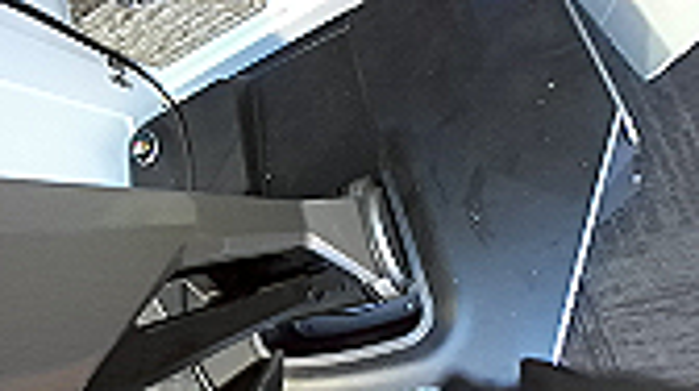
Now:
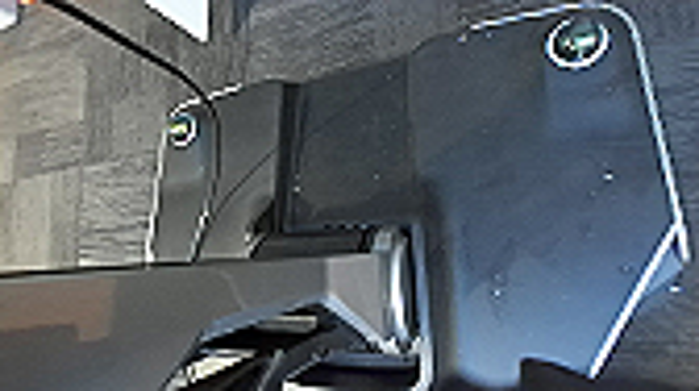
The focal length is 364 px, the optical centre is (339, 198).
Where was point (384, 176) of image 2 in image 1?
[348, 140]
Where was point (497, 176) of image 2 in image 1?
[451, 111]
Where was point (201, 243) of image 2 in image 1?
hidden
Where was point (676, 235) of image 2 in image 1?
[621, 119]
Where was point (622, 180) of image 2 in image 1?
[563, 85]
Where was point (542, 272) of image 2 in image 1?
[513, 186]
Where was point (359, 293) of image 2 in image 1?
[342, 234]
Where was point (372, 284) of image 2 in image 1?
[354, 227]
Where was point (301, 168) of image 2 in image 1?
[269, 156]
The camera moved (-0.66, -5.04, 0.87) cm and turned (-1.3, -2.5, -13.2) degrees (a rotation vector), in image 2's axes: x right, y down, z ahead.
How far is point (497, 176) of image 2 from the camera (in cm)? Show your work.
In image 1: (451, 111)
Lens distortion: small
With the camera's turn undone = (451, 111) rotated by (1.3, 2.5, 13.2) degrees = (487, 131)
Parallax in y = 131 - 176 = -45 px
Pixels from centre = 131 - 198 = -67 px
Depth = (focal length * move down - pixels from centre * move ahead) / parallax = (364 * (-5.04) - (-67) * 0.87) / (-45) = (-1834.56 - (-58.29)) / (-45) = -1776.27 / (-45) = 39.5 cm
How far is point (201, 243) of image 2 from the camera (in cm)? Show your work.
In image 1: hidden, so can't triangulate
Depth by eye ~ 52.7 cm
